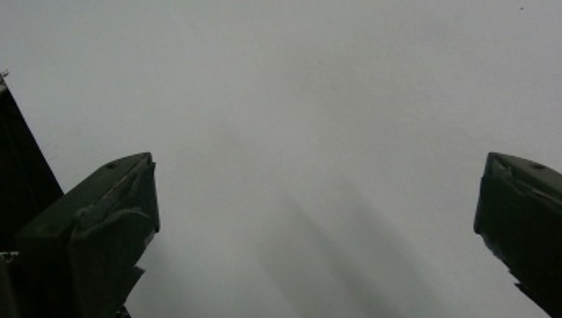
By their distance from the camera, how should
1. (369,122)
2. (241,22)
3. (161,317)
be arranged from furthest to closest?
1. (241,22)
2. (369,122)
3. (161,317)

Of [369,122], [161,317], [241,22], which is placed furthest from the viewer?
[241,22]

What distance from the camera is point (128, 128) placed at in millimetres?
156

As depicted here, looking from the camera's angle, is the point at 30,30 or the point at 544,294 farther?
the point at 30,30

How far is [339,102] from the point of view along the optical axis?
0.158 metres

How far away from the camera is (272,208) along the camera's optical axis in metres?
0.143

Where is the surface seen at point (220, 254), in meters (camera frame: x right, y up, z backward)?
(-0.023, -0.037, -0.137)

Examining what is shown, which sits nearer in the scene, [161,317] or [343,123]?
[161,317]

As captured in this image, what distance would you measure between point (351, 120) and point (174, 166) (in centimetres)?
7.8

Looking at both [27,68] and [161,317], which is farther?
[27,68]

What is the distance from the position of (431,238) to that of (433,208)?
1.2 cm

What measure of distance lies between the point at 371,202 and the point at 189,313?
8.0cm

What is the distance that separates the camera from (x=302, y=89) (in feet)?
0.527

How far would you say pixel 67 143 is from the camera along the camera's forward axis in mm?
155

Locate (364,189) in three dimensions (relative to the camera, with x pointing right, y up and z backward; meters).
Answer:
(0.034, -0.012, -0.144)

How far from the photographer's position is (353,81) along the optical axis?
16.1 centimetres

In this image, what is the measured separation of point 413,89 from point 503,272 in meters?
0.082

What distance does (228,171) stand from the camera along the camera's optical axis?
0.148 metres

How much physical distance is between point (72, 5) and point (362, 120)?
158 millimetres

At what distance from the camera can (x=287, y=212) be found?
14.2cm

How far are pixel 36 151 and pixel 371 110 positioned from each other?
0.150 metres

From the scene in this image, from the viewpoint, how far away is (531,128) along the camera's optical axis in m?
0.150

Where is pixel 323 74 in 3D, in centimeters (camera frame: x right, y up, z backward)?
(2.0, 3.9, -16.3)
